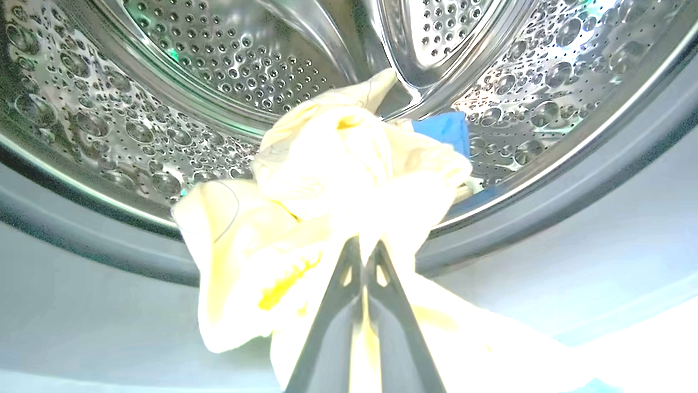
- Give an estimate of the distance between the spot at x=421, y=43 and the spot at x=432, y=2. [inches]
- Around 1.4 inches
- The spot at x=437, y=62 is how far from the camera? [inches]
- Around 12.9 inches
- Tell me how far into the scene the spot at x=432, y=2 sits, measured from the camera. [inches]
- Around 11.5 inches
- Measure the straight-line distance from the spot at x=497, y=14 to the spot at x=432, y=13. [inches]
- Around 2.4 inches
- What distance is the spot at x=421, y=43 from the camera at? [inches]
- Around 12.4 inches
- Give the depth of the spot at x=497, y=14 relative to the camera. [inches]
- Around 11.4 inches
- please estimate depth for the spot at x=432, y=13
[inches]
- Around 11.7 inches
